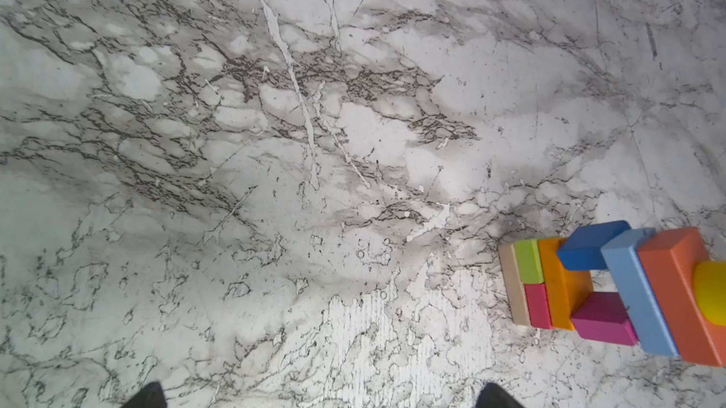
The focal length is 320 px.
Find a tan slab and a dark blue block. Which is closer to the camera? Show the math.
Tan slab: at (515, 291), depth ≈ 24.6 cm
Dark blue block: at (591, 250), depth ≈ 19.8 cm
Compare the depths: 19.8 < 24.6
Answer: dark blue block
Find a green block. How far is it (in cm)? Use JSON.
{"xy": [528, 262], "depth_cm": 23.5}
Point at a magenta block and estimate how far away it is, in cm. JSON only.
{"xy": [603, 319], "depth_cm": 19.5}
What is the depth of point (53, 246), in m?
0.17
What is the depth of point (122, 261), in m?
0.17
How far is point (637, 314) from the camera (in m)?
0.18
